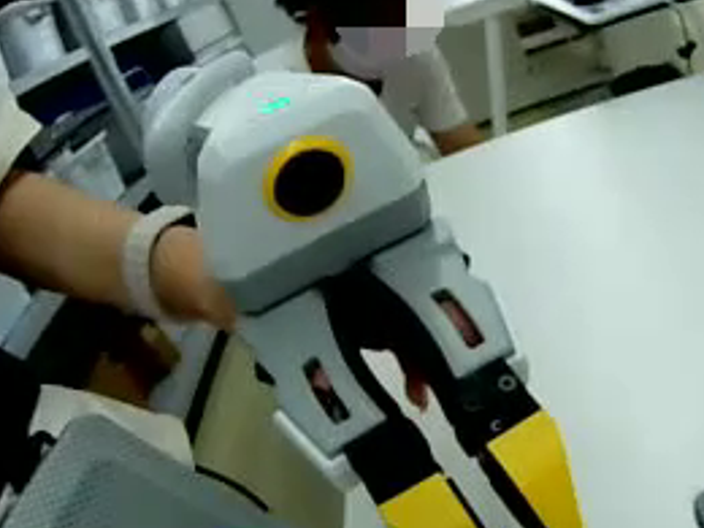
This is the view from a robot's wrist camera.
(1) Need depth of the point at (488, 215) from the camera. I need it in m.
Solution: 0.509
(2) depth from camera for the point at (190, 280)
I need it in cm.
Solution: 26.5
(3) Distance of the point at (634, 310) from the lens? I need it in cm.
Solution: 32.7
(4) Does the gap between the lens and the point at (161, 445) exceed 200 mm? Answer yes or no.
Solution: Yes
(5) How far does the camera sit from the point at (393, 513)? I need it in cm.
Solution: 14.2
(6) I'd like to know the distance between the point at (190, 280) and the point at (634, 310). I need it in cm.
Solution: 26.1
